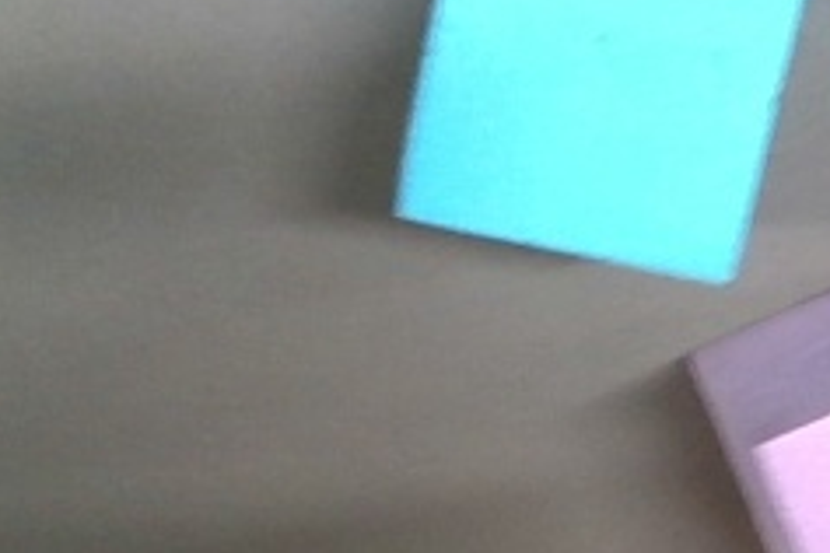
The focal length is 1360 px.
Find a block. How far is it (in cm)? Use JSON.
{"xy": [607, 36], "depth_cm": 22.2}
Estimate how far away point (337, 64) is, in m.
0.275
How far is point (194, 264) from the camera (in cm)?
28.3
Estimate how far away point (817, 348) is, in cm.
27.7
